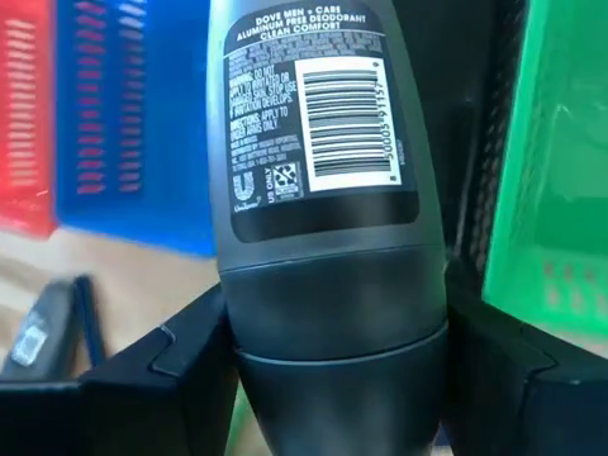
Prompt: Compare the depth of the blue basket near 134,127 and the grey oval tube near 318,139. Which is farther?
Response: the blue basket

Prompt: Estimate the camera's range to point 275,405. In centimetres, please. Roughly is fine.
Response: ~7 centimetres

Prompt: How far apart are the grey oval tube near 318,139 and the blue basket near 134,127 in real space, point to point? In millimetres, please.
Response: ~228 millimetres

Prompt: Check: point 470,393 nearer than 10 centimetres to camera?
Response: yes

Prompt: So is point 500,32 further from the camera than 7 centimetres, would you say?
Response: yes

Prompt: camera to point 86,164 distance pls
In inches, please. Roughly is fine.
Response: ~10 inches

